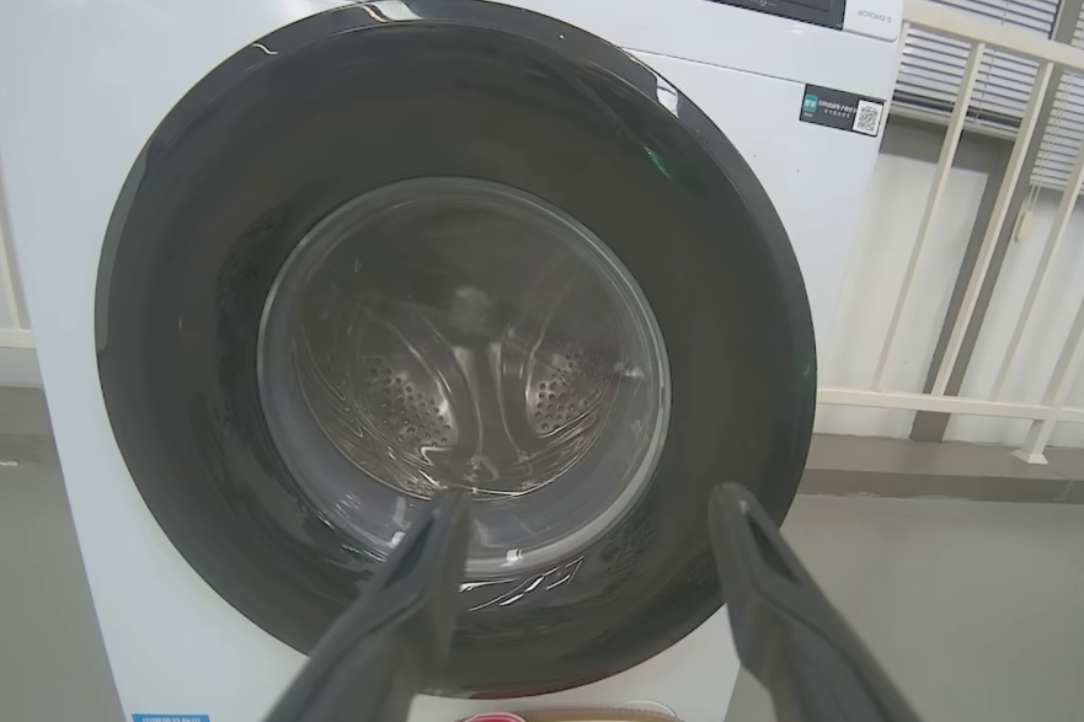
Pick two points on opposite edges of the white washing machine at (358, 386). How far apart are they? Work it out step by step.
Physical size ≈ 53.4 cm
Endpoints: (46, 386), (813, 386)
Size in pixels = 813 − 46 = 767 px
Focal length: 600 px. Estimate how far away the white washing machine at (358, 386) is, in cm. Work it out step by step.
Distance = focal length × physical size / size in pixels = 600 × 53.4 / 767 = 41.8 cm
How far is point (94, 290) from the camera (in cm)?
39.6
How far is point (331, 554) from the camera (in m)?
0.472
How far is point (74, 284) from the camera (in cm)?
39.2
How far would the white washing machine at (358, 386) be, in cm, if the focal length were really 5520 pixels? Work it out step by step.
Distance = focal length × physical size / size in pixels = 5520 × 53.4 / 767 = 384.3 cm
